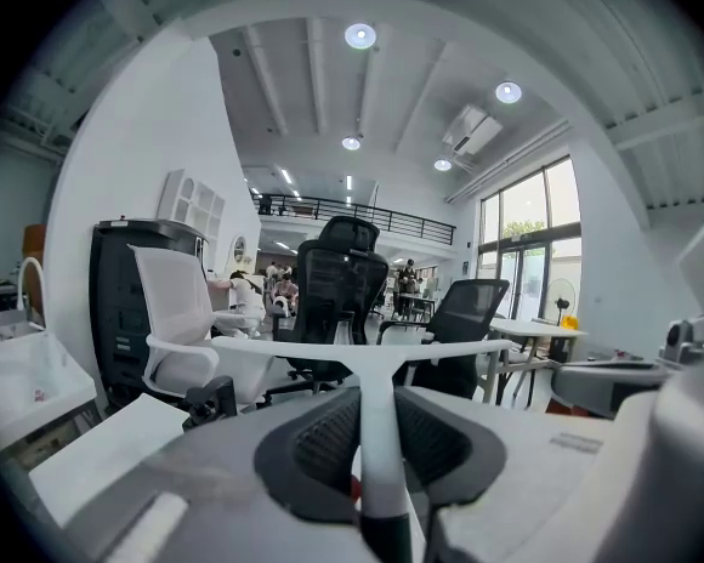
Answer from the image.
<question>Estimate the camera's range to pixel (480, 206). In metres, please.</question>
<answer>About 4.578 metres</answer>
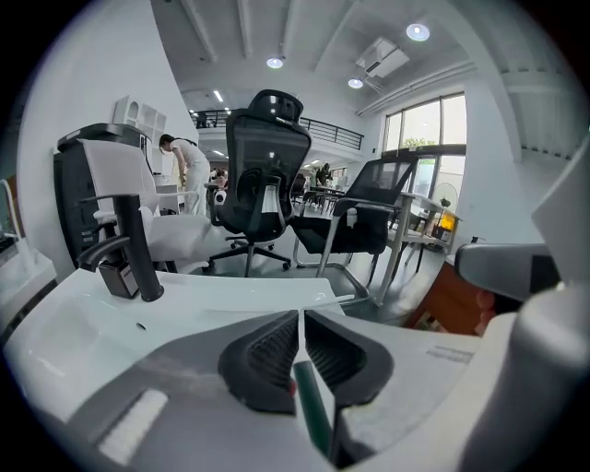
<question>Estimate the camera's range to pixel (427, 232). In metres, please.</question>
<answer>About 1.142 metres</answer>
